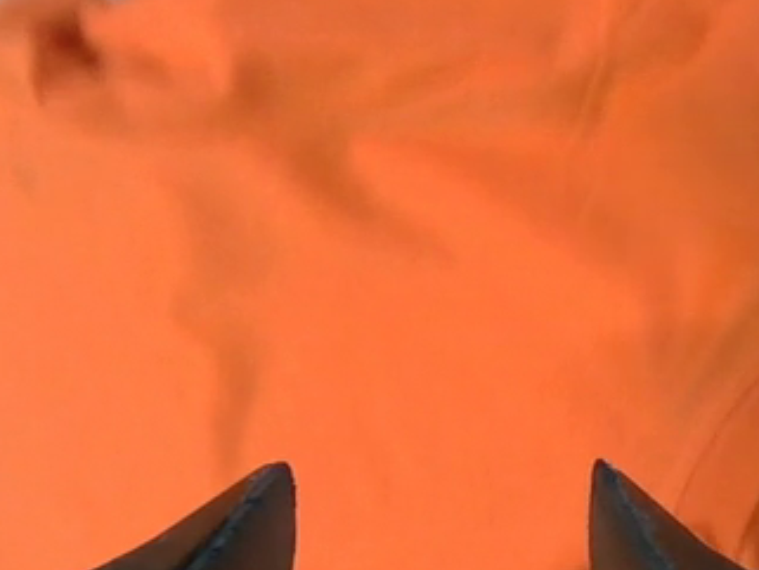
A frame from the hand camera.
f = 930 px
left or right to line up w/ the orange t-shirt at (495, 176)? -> right
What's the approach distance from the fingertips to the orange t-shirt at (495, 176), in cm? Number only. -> 11.5
